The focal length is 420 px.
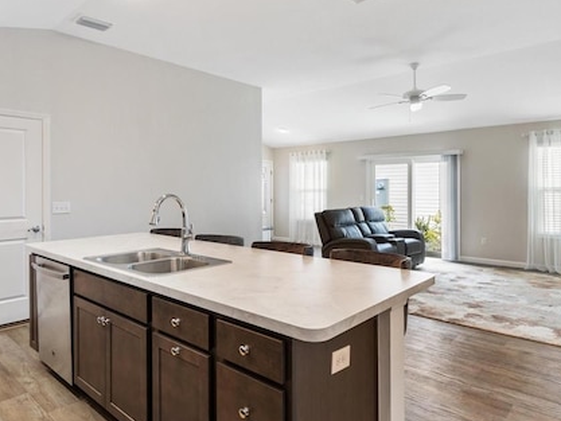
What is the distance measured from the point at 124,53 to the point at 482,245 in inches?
258

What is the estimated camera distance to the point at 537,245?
22.8 feet

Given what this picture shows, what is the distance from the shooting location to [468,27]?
404 centimetres

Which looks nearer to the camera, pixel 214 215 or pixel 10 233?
pixel 10 233

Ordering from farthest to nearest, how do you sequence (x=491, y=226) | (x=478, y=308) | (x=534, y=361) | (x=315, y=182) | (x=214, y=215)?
1. (x=315, y=182)
2. (x=491, y=226)
3. (x=214, y=215)
4. (x=478, y=308)
5. (x=534, y=361)

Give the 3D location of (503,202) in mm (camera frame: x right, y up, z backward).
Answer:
(3776, 149, -7297)

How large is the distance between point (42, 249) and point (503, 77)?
5.84 meters

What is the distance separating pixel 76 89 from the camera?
13.2 feet

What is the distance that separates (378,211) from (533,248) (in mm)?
2467

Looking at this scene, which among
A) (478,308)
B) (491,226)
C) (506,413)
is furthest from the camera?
(491,226)

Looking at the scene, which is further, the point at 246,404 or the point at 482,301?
the point at 482,301

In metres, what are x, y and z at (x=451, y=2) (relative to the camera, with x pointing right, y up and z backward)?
(1.40, 1.73, -3.45)

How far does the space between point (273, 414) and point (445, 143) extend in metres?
7.41

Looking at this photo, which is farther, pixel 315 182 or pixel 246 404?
pixel 315 182

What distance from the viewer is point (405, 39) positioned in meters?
4.29

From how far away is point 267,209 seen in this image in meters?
10.5

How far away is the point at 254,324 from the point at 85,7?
3.27 meters

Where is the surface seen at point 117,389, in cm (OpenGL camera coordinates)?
(-82, -90, -208)

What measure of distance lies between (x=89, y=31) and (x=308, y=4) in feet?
7.00

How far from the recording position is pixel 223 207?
565 cm

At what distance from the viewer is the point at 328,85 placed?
20.0 ft

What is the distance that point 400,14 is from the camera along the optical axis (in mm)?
3643

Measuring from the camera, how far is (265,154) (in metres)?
10.4
